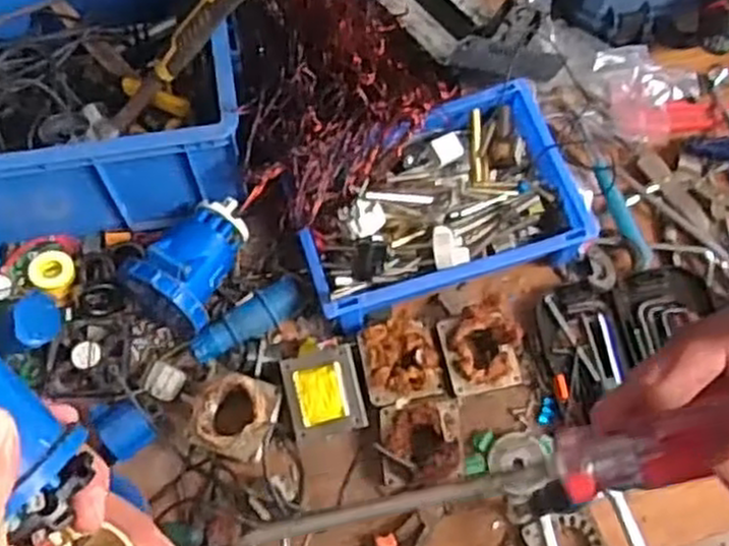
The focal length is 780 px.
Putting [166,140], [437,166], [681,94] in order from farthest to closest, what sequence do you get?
[681,94]
[437,166]
[166,140]

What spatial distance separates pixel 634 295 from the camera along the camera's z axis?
903 millimetres

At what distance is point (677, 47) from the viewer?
1.051 metres

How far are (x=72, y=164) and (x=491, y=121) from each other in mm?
466

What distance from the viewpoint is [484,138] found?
2.930 ft

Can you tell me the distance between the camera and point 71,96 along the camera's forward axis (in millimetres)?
964

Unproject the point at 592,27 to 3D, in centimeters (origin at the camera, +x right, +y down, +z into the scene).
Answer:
(30.4, -32.8, 100.8)

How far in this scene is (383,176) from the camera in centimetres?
88.5

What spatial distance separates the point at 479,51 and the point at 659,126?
0.276m

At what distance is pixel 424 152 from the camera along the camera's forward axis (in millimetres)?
881

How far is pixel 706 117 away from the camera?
3.409 ft

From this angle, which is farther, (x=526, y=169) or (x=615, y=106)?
(x=615, y=106)

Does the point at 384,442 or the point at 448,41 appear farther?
the point at 448,41

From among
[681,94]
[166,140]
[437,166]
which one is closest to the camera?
[166,140]

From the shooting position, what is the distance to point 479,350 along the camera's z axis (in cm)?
88.7

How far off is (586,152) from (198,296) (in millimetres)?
499

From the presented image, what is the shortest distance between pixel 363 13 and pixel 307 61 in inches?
3.20

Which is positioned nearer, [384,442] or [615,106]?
[384,442]

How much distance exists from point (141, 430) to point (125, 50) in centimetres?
49.3

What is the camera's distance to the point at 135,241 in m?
0.919

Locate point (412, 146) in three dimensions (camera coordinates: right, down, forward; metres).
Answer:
(0.056, -0.146, 0.885)

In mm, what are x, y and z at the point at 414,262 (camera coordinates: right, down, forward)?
(55, -12, 846)

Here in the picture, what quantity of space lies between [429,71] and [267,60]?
0.624 ft
